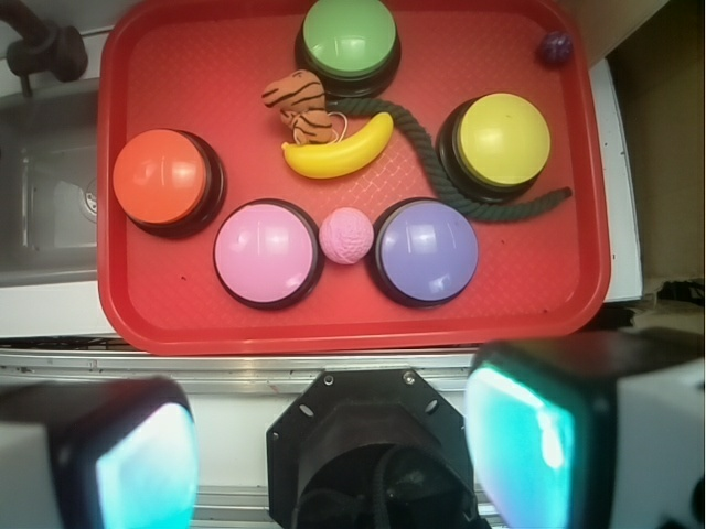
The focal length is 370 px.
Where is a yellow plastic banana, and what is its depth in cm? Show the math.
Pixel: (329, 160)
Edge pixels: (291, 166), (390, 135)
Apparent size = √((390 − 291)² + (166 − 135)²) = 104 px
Physical size ≈ 8.1 cm
Depth = focal length × physical size / apparent size = 370 × 8.1 / 104 = 28.8 cm
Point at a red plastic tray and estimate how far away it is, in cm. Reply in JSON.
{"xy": [190, 65], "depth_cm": 29.8}
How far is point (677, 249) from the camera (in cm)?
27.4
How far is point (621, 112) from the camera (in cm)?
31.2
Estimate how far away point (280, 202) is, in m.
0.273
